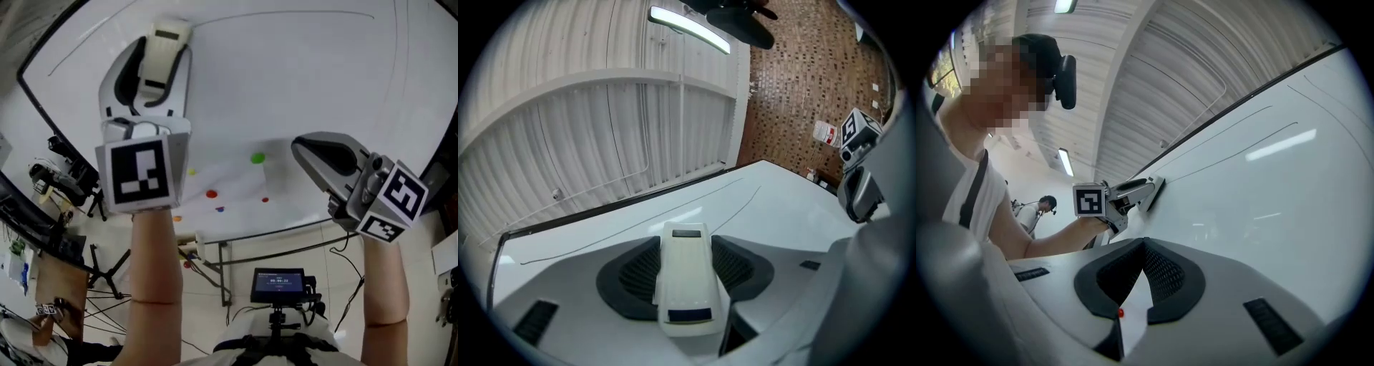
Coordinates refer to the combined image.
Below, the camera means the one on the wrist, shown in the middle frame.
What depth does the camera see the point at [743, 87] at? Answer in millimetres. Somewhere near 1678 millimetres.
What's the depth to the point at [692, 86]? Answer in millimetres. About 1438 millimetres from the camera.
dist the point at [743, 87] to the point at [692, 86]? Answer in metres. Approximately 1.151 metres.
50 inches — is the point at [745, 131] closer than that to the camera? nope
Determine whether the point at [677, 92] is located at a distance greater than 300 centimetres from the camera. nope
